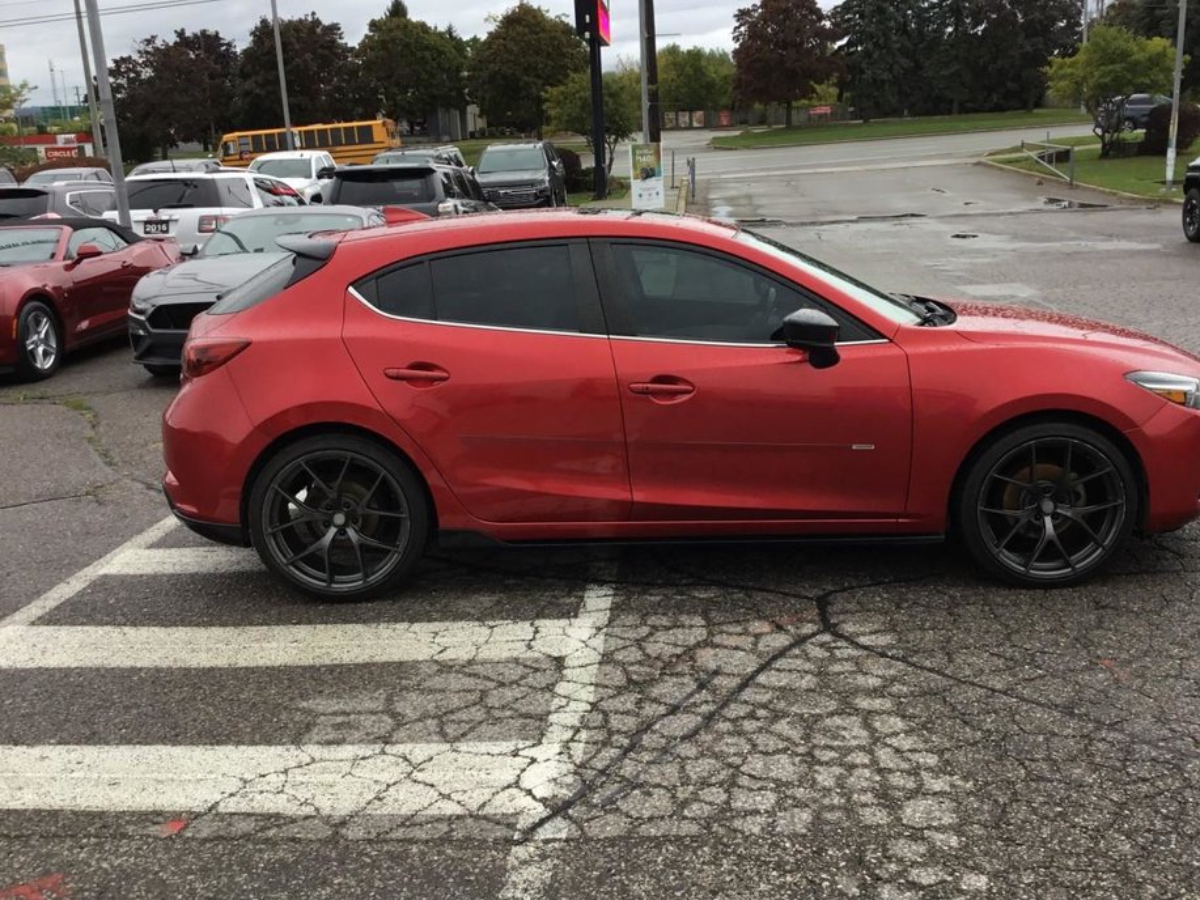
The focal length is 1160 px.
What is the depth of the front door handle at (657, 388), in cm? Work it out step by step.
Endpoints: (628, 388), (695, 388)
Real span ≈ 26.3 cm
Apparent span = 695 - 628 = 67 px
Distance = focal length · real span / apparent span = 1160 · 26.3 / 67 = 455.3 cm
